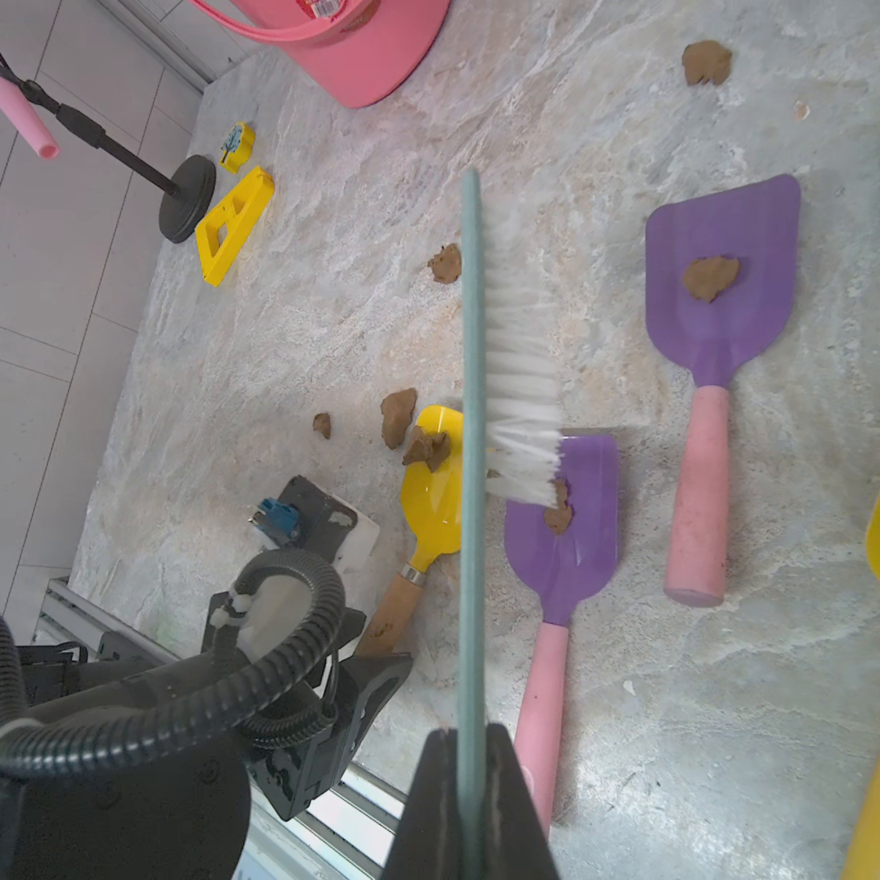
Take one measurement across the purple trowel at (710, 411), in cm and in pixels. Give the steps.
Physical size ~ 20.0 cm
Edges: (698, 606), (724, 191)
Size in pixels = sqrt((724 - 698)**2 + (606 - 191)**2) = 416 px
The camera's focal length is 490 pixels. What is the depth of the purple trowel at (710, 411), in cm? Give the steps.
Distance from the camera = focal length * physical size / size in pixels = 490 * 20.0 / 416 = 23.6 cm
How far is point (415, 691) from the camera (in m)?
0.33
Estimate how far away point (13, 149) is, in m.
0.61
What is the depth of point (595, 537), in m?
0.27
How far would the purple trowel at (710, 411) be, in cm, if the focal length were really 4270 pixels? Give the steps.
Distance from the camera = focal length * physical size / size in pixels = 4270 * 20.0 / 416 = 205.3 cm
